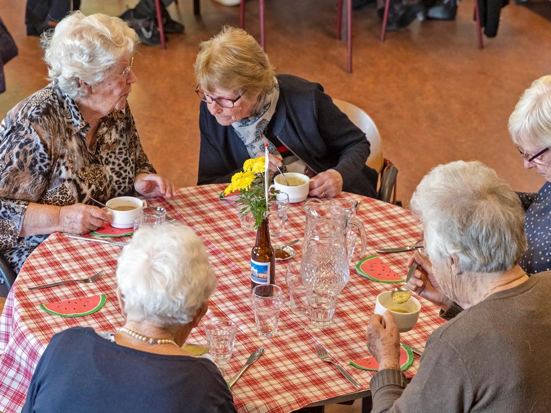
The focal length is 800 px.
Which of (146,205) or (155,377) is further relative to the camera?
(146,205)

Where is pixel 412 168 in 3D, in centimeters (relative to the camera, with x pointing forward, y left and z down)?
(514, -89, -25)

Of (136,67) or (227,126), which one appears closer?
(227,126)

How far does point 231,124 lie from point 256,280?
1.05 m

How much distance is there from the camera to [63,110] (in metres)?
2.93

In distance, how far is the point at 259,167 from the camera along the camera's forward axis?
2415 mm

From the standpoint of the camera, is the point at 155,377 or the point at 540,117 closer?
the point at 155,377

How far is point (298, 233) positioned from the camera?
2846 mm

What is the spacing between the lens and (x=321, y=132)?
3417 mm

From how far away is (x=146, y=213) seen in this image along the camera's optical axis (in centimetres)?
289

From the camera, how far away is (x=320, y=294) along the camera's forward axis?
7.92 feet

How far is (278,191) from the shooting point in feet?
9.29

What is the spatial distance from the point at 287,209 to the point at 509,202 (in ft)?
4.04

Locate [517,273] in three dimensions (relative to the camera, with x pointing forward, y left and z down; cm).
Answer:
(190, -58, 16)

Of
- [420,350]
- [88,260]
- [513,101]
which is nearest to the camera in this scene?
[420,350]

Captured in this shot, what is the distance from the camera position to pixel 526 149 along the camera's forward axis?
257 cm

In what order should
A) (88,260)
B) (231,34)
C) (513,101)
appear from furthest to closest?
(513,101) > (231,34) > (88,260)

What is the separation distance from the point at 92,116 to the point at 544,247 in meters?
1.71

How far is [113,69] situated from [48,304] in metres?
0.96

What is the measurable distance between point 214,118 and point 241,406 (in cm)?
168

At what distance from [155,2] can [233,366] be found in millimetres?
4879

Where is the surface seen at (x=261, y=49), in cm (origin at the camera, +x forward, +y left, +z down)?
(327, 6, -64)

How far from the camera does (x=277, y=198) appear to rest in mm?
2884
